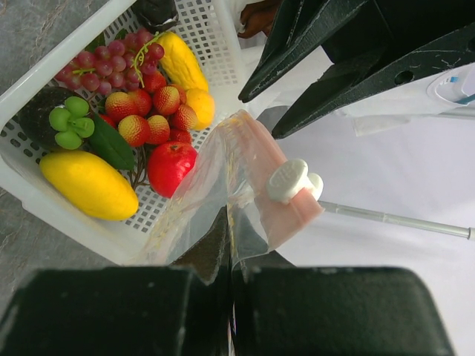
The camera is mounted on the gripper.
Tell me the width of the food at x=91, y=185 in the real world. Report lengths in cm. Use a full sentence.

The real-world width of the food at x=91, y=185 is close to 5.7 cm.

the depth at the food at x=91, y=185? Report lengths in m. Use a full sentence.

The food at x=91, y=185 is at a depth of 0.316 m.

